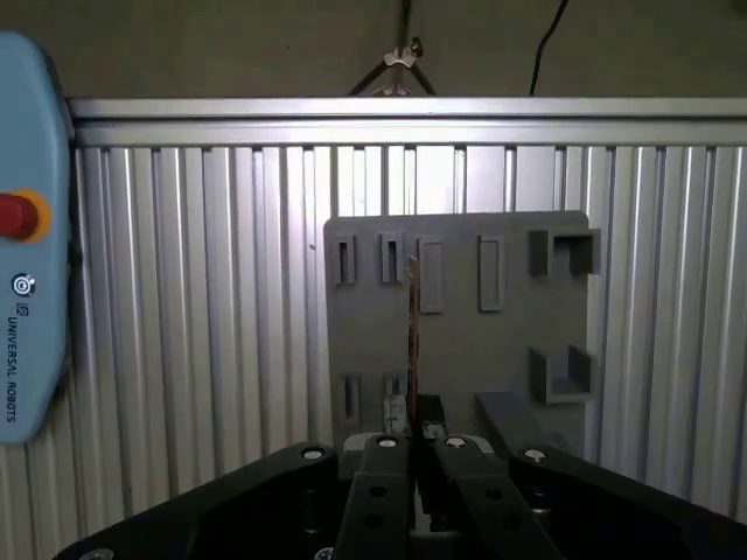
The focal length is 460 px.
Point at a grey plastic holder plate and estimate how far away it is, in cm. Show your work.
Location: (504, 277)
Edge pixels: (329, 333), (585, 333)
Span in pixels = 585 - 329 = 256 px
True span ≈ 20.4 cm
Depth = focal length * true span / span in pixels = 460 * 20.4 / 256 = 36.7 cm
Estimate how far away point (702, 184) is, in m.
0.362
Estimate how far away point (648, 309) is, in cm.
37.2
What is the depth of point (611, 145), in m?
0.360
